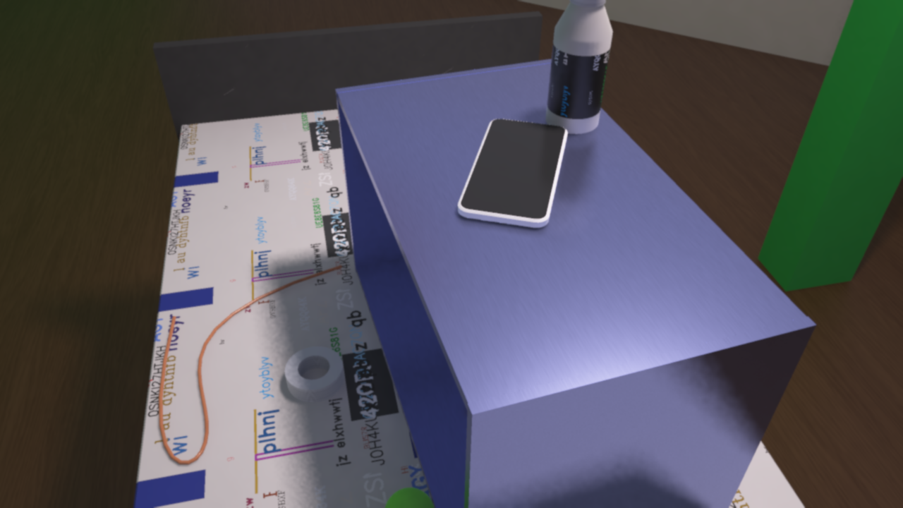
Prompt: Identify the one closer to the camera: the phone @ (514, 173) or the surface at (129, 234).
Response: The phone @ (514, 173).

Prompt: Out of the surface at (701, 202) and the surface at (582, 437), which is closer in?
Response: The surface at (582, 437).

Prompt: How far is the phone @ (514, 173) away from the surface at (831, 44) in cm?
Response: ~288.2 centimetres.

